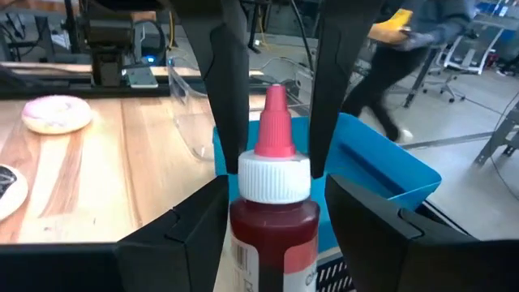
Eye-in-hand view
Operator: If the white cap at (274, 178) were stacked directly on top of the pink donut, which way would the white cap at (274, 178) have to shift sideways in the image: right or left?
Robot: left
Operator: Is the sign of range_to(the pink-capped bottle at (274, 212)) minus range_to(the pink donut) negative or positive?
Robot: negative
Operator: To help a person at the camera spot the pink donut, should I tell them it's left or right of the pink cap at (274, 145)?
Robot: left
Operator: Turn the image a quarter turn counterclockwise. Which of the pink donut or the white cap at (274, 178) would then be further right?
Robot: the white cap
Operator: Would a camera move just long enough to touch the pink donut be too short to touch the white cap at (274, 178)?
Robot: no
